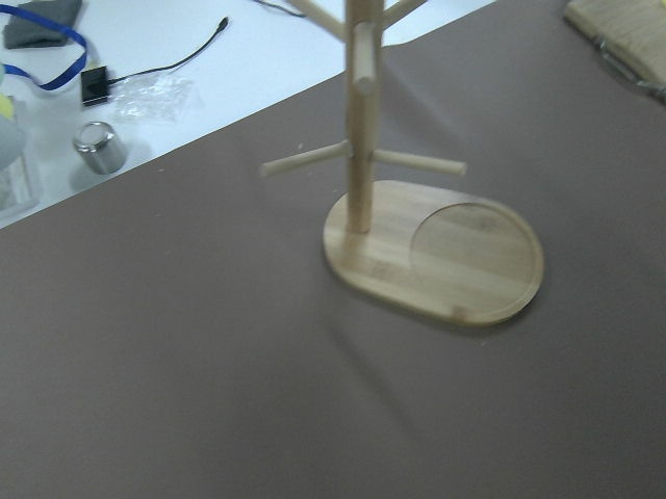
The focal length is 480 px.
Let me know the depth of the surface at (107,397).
about 43.6 centimetres

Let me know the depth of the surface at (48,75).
about 79.5 centimetres

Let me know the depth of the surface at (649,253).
about 47.7 centimetres

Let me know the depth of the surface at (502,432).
about 40.5 centimetres

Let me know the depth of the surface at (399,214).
about 50.3 centimetres

